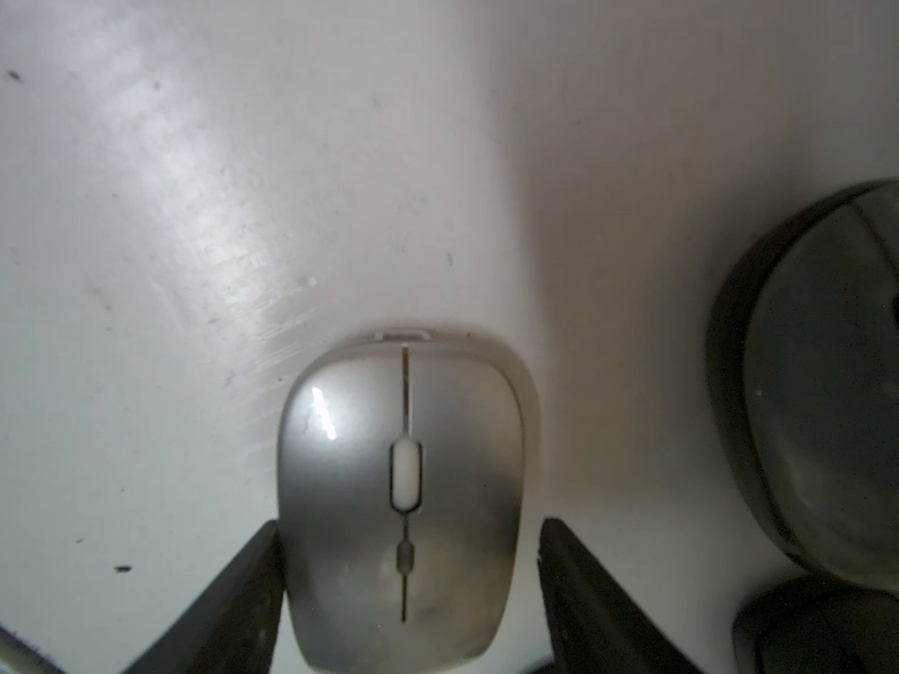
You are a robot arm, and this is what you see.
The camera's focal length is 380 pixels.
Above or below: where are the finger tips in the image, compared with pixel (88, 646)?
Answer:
The finger tips appear above pixel (88, 646) in the image.
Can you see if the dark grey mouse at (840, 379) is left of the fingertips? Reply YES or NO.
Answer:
NO
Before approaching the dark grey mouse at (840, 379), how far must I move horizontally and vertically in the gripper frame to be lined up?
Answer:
The in-plane displacement from the gripper axis to the dark grey mouse at (840, 379) amounts to 3.7 inches to the right and 1.7 inches up.
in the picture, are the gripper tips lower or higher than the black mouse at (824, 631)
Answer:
The gripper tips are higher in the picture.
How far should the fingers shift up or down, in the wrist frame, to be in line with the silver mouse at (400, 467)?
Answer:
Around 1.1 inches up, I think.
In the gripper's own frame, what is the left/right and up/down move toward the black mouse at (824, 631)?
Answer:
Shift it 5.7 inches to the right and 2.2 inches down.
